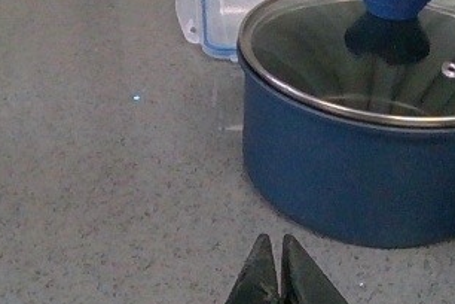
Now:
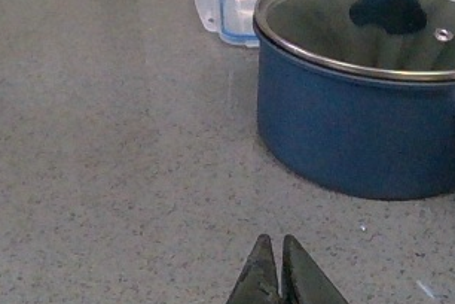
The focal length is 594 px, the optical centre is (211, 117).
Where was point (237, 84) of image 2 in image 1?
[221, 105]
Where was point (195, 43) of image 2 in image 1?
[176, 57]
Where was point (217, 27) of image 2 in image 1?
[200, 38]
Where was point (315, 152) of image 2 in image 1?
[308, 197]
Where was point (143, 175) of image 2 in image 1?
[117, 220]
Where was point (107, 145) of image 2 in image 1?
[78, 183]
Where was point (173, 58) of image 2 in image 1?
[152, 75]
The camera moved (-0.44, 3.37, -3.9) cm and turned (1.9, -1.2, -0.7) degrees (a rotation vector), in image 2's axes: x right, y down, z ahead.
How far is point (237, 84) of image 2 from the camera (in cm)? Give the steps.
Match in image 1: (221, 105)
Lens distortion: small
With the camera's turn undone = (221, 105) rotated by (-1.9, 1.2, 0.7) degrees = (233, 125)
Parallax in y = 125 − 84 = 41 px
Pixels from centre = 125 − 117 = 8 px
Depth = (focal length × move down − pixels from centre × move ahead) / parallax = (594 × 3.37 − 8 × (-3.9)) / 41 = (2001.78 − (-31.2)) / 41 = 2032.98 / 41 = 49.6 cm
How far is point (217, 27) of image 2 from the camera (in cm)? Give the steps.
Match in image 1: (200, 38)
Lens distortion: small
With the camera's turn undone = (200, 38) rotated by (-1.9, 1.2, 0.7) degrees = (213, 58)
Parallax in y = 58 − 27 = 31 px
Pixels from centre = 58 − 117 = -59 px
Depth = (focal length × move down − pixels from centre × move ahead) / parallax = (594 × 3.37 − (-59) × (-3.9)) / 31 = (2001.78 − 230.1) / 31 = 1771.68 / 31 = 57.2 cm
